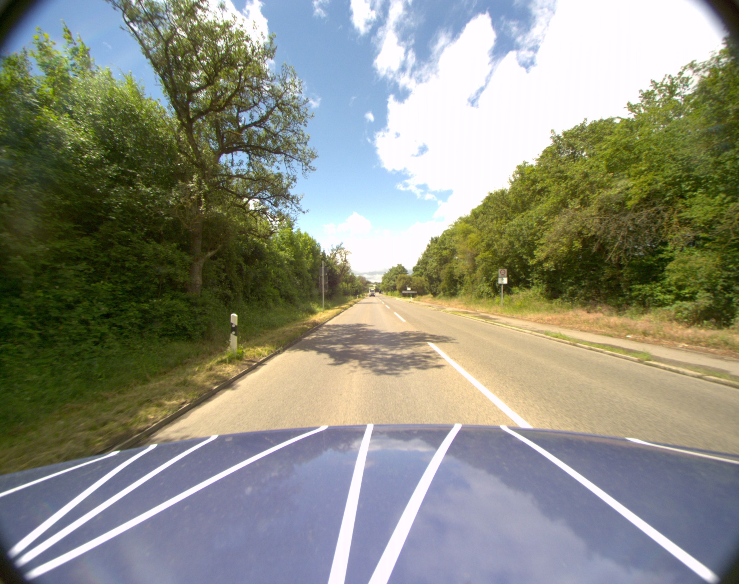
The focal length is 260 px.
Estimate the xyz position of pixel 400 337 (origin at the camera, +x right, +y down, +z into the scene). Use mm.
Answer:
(1058, 1526, 9386)

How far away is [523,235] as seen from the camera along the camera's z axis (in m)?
14.6

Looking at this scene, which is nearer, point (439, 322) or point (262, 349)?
point (262, 349)

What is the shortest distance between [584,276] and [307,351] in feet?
43.9

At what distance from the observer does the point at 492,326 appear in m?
12.8

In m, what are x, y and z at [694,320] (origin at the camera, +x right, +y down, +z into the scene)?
(9.67, 0.77, 7.76)

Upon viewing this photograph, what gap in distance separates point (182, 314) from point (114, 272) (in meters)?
1.82

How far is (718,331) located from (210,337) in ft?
49.8

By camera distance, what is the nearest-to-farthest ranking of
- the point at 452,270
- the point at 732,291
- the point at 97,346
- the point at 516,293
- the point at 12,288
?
the point at 12,288, the point at 97,346, the point at 732,291, the point at 516,293, the point at 452,270

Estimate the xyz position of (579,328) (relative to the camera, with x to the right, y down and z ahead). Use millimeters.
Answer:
(8556, 1364, 10636)

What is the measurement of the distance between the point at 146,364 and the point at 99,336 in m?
1.05

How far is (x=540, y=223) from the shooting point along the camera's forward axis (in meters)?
13.2

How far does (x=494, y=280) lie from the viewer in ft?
72.7

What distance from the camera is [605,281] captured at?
11048mm

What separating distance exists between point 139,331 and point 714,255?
16.2m

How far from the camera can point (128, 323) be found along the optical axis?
644 cm

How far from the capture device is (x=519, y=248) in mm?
18120

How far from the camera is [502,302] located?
750 inches

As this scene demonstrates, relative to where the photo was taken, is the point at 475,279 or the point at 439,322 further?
the point at 475,279

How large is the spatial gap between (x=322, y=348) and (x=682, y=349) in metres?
9.98

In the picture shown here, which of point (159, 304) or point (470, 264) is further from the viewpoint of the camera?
point (470, 264)

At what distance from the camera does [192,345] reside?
799 centimetres

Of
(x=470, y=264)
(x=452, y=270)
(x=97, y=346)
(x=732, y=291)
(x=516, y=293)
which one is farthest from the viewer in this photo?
(x=452, y=270)
